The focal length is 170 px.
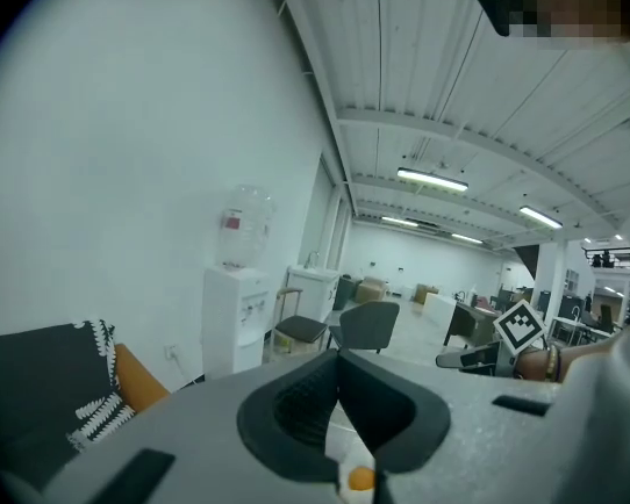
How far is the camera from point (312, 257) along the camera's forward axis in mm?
2405

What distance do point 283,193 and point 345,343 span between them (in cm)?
133.7

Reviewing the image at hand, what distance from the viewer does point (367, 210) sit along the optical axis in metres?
4.347

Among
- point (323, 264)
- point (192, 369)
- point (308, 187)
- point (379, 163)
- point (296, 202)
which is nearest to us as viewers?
point (192, 369)

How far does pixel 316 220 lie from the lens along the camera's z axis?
313.1cm

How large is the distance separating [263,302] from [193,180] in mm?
756

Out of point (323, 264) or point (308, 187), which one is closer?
point (308, 187)

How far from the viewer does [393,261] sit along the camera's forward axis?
4.163m

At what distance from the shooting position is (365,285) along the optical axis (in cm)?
393.0

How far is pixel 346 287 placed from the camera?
3018 millimetres

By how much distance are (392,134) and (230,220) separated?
7.858ft

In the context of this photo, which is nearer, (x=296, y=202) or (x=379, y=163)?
(x=296, y=202)

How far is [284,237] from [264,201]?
0.795 m

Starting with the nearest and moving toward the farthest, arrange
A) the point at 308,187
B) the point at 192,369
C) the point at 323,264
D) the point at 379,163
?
the point at 192,369
the point at 308,187
the point at 379,163
the point at 323,264

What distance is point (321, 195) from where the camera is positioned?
310.1 cm

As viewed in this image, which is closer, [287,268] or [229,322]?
[229,322]

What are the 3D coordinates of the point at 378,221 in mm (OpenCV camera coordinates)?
(1625, -816, 4334)

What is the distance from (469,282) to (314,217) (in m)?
4.251

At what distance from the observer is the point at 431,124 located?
5.021 ft

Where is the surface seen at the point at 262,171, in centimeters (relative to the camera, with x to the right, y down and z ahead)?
(-38.8, -58.7, 121.1)

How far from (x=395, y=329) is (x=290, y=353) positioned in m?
1.896

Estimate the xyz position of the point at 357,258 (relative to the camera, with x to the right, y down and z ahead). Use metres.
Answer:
(1.094, 0.159, 4.434)

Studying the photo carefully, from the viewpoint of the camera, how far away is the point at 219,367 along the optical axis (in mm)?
857
